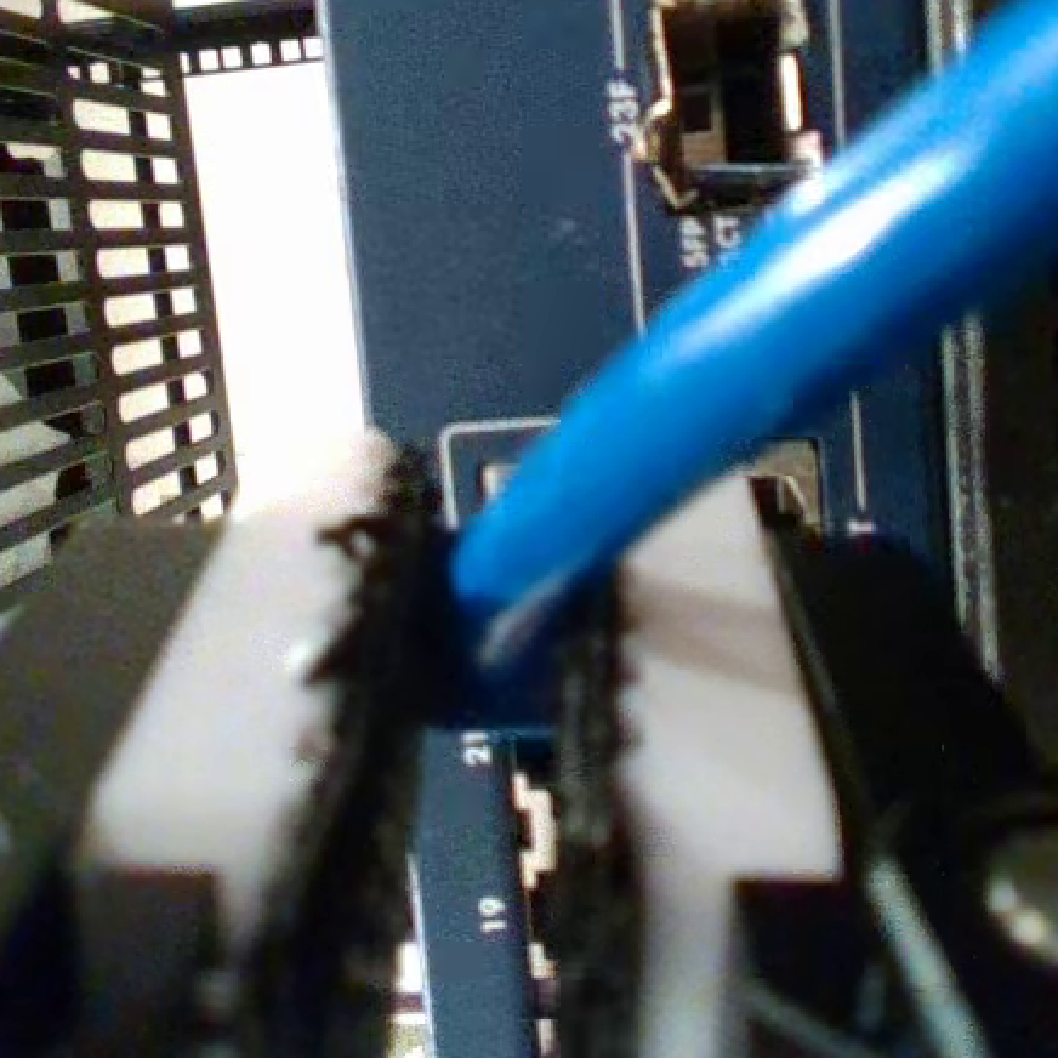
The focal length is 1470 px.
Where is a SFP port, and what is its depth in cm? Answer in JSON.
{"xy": [724, 141], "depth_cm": 11.6}
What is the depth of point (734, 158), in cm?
11.6
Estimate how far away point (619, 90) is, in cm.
11.6
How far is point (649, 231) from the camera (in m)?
0.12
